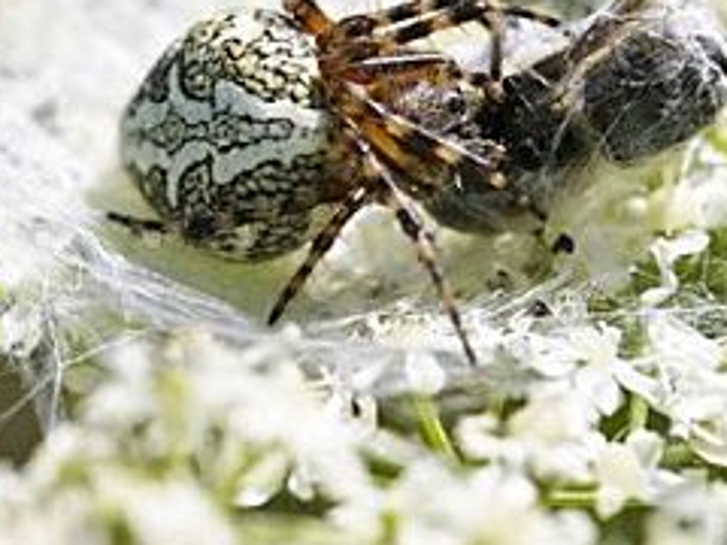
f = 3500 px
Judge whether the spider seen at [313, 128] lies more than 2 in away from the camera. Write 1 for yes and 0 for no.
1
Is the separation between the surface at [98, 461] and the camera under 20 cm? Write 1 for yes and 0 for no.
1
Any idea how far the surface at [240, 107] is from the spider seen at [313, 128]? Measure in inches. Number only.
0.1
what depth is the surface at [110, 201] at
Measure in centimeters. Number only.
12.2
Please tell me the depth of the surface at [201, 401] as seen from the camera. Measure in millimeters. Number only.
93
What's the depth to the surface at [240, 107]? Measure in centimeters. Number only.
11.4
